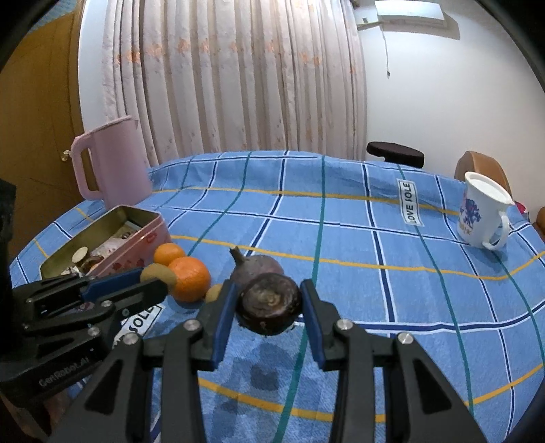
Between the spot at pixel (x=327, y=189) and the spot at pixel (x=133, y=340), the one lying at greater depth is the spot at pixel (x=327, y=189).
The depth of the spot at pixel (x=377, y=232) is 0.257 m.
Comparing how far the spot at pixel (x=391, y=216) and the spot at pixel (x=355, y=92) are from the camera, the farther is the spot at pixel (x=355, y=92).
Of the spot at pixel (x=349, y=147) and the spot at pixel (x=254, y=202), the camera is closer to the spot at pixel (x=254, y=202).
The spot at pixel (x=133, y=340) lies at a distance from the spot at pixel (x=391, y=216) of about 0.344 m.
